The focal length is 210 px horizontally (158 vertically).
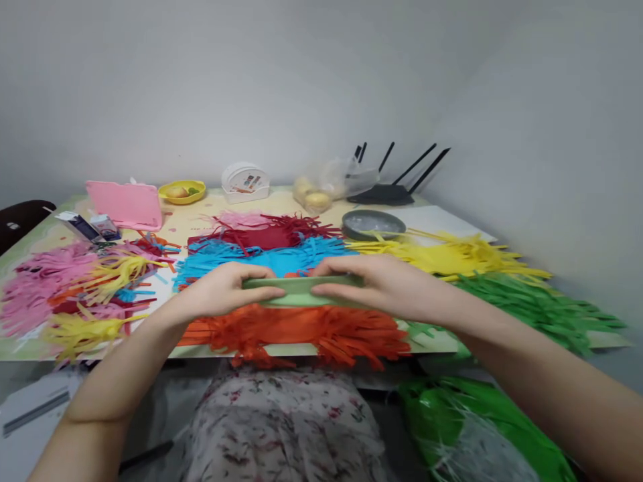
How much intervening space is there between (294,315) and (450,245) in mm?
522

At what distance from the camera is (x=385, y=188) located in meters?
0.968

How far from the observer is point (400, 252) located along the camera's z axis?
675 millimetres

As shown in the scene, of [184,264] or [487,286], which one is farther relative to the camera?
[487,286]

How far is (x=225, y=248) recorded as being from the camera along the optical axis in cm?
52.1

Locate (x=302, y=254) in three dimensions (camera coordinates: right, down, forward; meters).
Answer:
(-0.050, 0.049, 0.594)

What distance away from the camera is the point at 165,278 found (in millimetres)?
439

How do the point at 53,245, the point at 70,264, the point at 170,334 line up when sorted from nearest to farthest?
the point at 170,334 < the point at 70,264 < the point at 53,245

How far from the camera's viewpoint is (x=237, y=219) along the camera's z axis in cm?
68.7

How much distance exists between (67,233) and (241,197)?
0.655 metres

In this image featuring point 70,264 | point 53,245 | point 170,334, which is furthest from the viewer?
point 53,245

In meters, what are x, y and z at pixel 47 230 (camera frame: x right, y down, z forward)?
(-0.904, -0.050, 0.445)

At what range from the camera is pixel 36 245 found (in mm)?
395

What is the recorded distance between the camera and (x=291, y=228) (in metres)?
0.674

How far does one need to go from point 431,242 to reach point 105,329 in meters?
0.836

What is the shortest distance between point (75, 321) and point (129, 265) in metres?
0.177

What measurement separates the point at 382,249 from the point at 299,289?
44.0 cm

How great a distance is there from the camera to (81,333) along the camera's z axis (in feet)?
0.822

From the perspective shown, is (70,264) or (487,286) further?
(487,286)

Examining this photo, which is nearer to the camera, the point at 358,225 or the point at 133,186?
the point at 133,186

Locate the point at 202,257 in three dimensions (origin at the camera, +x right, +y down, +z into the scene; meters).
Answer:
(-0.301, 0.060, 0.501)

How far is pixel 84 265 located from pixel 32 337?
22.4cm

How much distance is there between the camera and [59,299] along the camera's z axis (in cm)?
29.1
